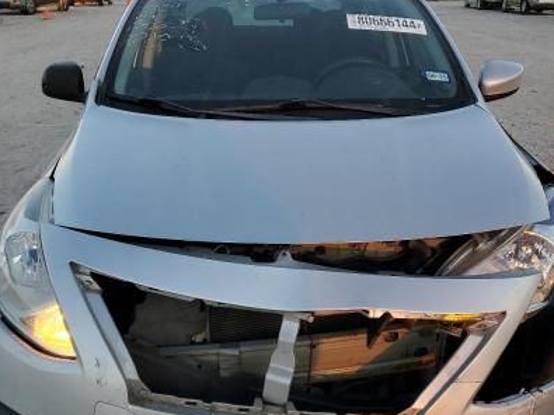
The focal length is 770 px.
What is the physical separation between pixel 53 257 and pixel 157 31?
185 centimetres

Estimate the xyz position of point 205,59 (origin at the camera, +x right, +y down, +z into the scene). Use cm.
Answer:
(-32, -67, 353)

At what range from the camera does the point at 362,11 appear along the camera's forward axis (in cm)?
388

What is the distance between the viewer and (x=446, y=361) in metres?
2.06

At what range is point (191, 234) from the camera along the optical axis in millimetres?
2185

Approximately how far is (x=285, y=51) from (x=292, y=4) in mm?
398

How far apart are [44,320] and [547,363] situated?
1484 millimetres

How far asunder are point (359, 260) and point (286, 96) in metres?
1.16

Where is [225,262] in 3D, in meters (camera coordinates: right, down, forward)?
(-0.14, 0.15, 2.05)

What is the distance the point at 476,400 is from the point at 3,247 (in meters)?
1.48

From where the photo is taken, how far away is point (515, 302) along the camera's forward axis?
2088 millimetres

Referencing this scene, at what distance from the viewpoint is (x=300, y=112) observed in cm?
315

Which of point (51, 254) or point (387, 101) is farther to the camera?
point (387, 101)

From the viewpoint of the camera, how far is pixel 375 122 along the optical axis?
3.03 metres

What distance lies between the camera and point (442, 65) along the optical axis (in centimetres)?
362

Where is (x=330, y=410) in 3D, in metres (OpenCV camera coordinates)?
(0.15, 0.56, 2.08)

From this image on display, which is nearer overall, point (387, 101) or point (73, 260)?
point (73, 260)

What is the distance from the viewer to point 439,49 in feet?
12.2

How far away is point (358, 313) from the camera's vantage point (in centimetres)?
214

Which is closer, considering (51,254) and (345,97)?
(51,254)

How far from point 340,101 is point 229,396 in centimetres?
153
